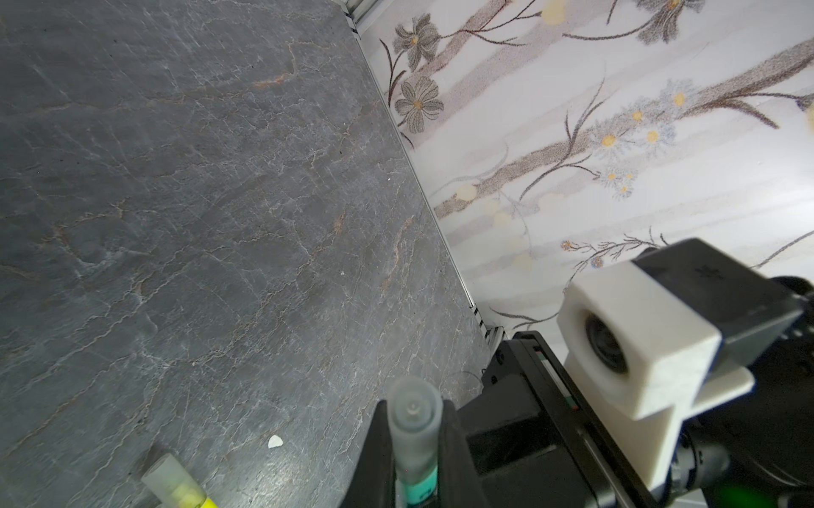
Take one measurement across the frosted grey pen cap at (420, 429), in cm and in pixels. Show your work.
Real span ≈ 1.2 cm
Opposite edges: (390, 431), (438, 429)
Apparent span = √((438 − 390)² + (431 − 429)²) = 48 px
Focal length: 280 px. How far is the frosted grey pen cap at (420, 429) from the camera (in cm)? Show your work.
Depth = focal length × real span ÷ apparent span = 280 × 1.2 ÷ 48 = 7.0 cm
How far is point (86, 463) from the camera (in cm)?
15.3
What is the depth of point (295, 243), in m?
0.30
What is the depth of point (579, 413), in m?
0.13
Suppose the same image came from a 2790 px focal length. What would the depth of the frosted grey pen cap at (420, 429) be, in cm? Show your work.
Depth = focal length × real span ÷ apparent span = 2790 × 1.2 ÷ 48 = 69.8 cm
